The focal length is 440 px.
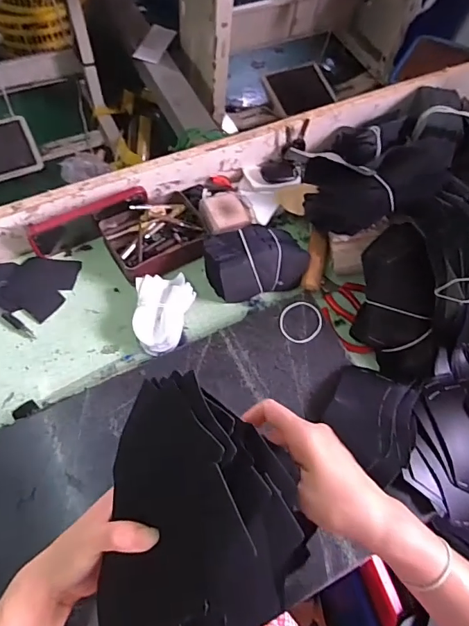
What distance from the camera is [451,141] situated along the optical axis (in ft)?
1.942

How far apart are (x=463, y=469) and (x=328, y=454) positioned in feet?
0.798

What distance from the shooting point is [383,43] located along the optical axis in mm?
1957

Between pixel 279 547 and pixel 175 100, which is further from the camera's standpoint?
pixel 175 100

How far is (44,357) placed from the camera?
1.825ft

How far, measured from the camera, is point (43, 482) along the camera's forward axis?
476 mm

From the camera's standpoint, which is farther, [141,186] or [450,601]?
[141,186]

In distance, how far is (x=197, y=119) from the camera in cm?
153.2

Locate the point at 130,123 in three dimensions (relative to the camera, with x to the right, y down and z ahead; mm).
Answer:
(-418, -762, 1781)

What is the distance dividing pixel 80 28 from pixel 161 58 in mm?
294

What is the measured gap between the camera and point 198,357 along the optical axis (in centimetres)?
54.4

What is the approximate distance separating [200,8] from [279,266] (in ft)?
4.487

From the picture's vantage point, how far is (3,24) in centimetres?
171.0

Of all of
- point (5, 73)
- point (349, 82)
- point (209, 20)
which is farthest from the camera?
point (349, 82)

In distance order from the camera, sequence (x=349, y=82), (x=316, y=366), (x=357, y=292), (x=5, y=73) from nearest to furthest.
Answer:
(x=316, y=366) < (x=357, y=292) < (x=5, y=73) < (x=349, y=82)

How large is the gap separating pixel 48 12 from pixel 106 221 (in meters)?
1.676

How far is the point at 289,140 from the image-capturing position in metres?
0.663

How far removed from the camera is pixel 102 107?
1815 mm

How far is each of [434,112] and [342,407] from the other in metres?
0.487

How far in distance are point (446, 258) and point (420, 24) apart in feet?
7.243

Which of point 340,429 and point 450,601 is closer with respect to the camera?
point 450,601

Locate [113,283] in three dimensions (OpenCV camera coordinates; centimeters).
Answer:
(-16.6, -4.1, 60.8)

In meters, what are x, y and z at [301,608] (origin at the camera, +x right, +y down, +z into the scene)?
(0.171, 0.754, 1.126)
